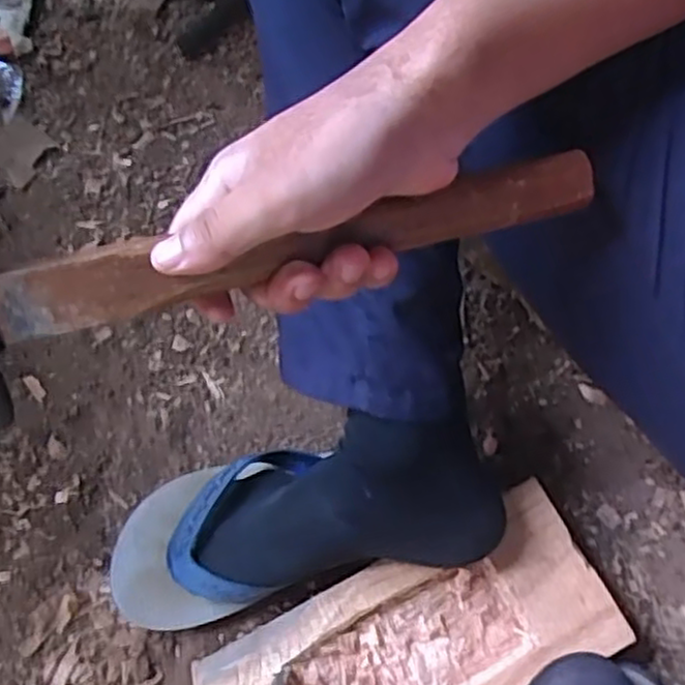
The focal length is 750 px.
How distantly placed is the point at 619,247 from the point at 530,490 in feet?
0.737

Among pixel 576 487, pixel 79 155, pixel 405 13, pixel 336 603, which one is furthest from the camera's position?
pixel 79 155

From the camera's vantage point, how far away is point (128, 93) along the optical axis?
2.150 ft

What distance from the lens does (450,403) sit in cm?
45.3

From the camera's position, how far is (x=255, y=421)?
0.585 metres

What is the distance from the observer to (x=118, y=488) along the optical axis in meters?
0.593

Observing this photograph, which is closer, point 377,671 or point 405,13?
point 405,13

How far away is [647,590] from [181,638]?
33.0 centimetres

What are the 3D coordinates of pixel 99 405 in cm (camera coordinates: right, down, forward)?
(-20.0, 5.1, 61.4)

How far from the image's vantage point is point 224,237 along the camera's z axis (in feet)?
0.883

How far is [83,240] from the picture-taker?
0.627 metres

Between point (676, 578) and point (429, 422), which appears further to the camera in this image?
point (676, 578)

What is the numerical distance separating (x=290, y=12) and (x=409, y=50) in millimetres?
140

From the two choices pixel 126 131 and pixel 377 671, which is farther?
pixel 126 131

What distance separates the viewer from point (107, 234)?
62.3cm

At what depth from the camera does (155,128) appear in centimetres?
64.2

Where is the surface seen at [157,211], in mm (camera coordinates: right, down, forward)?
(-157, -111, 626)

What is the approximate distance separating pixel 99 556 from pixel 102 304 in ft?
1.115

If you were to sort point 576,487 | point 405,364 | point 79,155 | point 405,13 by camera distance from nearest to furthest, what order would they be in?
1. point 405,13
2. point 405,364
3. point 576,487
4. point 79,155

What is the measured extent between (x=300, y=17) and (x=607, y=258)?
0.196 metres

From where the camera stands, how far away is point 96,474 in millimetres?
596

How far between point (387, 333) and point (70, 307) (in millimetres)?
204

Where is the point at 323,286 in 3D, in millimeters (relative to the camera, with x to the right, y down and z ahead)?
(-8, -23, 298)
